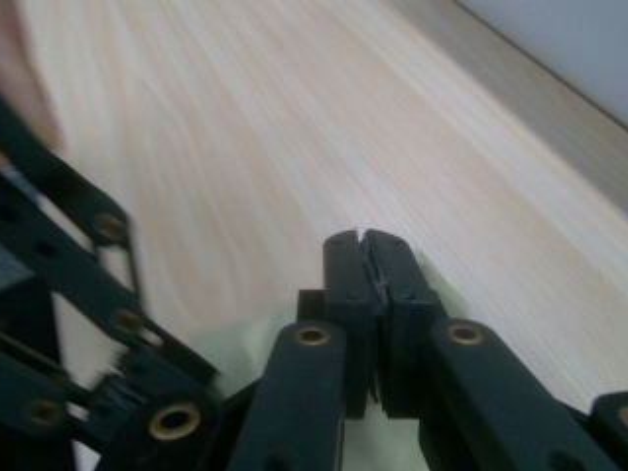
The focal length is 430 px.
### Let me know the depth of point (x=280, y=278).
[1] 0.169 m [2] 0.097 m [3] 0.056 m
1

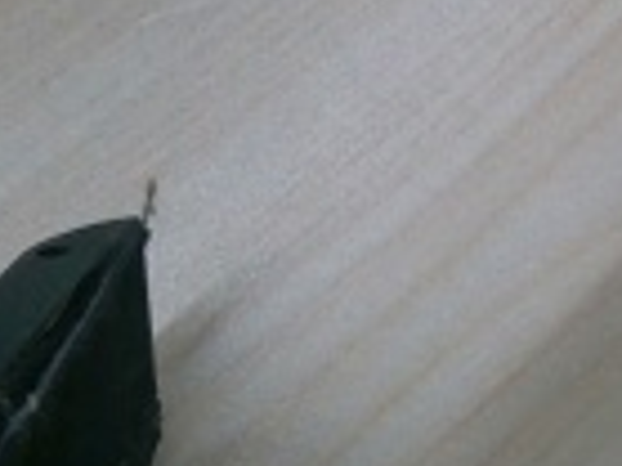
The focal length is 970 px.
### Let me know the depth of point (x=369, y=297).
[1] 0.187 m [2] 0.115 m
2

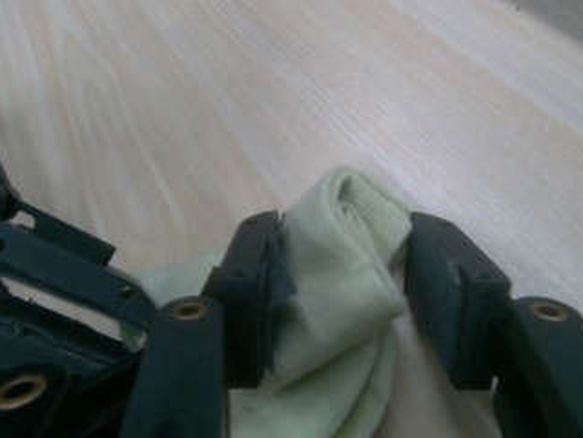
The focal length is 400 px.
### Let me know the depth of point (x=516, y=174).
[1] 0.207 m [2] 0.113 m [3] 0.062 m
2

